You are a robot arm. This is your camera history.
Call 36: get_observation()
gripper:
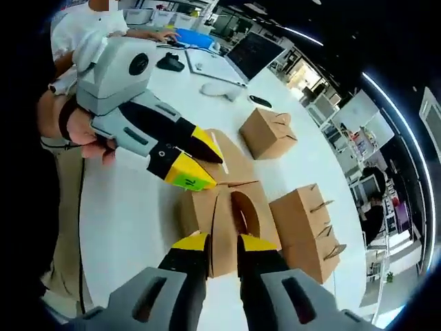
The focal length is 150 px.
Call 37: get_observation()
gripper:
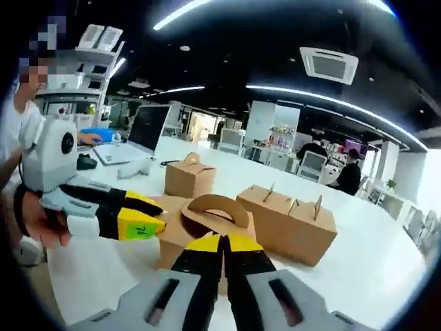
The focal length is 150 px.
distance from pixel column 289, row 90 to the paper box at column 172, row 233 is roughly 4.098 meters
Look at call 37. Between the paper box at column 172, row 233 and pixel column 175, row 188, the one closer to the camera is the paper box at column 172, row 233.
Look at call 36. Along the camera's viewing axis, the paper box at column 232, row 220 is 0.142 meters out.
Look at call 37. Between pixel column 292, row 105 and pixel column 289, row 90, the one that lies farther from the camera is pixel column 292, row 105.
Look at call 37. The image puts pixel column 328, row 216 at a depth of 0.207 meters.
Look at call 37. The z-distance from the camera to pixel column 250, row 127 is 4.941 meters.
